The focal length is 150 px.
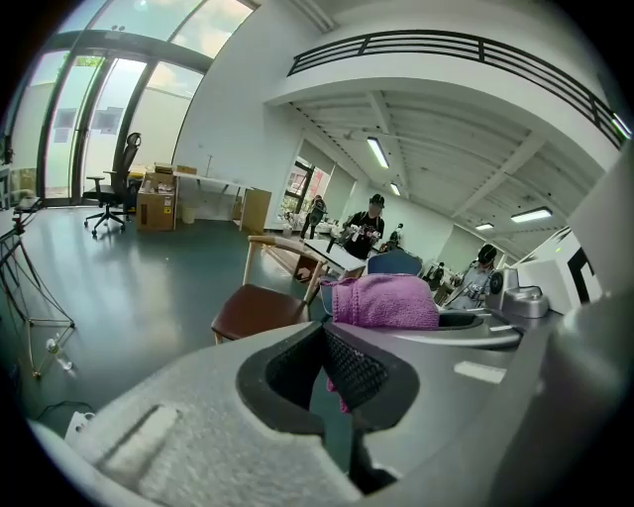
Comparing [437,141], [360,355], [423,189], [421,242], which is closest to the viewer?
[360,355]

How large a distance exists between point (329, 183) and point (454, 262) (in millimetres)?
5472

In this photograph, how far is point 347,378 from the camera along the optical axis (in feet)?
0.24

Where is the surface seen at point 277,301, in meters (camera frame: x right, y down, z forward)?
(-0.200, 0.236, 0.688)

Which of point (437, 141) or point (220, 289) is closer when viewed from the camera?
point (220, 289)

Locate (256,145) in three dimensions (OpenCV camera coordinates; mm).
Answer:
(-1191, -2026, 2343)

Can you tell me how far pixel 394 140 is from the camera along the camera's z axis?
85.28 inches

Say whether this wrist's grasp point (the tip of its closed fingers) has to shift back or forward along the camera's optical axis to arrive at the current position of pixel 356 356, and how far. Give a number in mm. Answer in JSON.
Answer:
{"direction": "back", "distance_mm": 41}

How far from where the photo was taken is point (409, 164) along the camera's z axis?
297.7 centimetres

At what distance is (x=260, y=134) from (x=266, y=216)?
5.722 ft

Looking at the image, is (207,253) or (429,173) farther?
(429,173)

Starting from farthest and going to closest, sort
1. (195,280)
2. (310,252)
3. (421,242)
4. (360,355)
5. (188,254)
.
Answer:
1. (421,242)
2. (188,254)
3. (195,280)
4. (310,252)
5. (360,355)

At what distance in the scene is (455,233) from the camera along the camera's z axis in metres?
4.58

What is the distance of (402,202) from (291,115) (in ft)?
15.91

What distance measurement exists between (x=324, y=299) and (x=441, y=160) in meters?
3.29

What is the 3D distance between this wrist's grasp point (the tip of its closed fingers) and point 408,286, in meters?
0.07

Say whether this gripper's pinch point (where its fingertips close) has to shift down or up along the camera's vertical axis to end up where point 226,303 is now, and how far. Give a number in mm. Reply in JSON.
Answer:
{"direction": "down", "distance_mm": 160}

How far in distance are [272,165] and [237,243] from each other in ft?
6.31

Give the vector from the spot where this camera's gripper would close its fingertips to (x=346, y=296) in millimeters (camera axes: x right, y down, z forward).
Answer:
(14, -18, 8)

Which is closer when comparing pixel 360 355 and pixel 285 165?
pixel 360 355

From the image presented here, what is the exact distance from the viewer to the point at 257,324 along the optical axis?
525 millimetres

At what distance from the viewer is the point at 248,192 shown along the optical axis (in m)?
2.67

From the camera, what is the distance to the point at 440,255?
4.91 metres

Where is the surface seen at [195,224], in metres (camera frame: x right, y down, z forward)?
(-1.904, -0.437, 1.906)

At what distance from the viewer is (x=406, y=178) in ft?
12.63

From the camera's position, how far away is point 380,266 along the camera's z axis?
3.300 ft

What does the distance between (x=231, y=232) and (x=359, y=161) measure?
172.10 inches
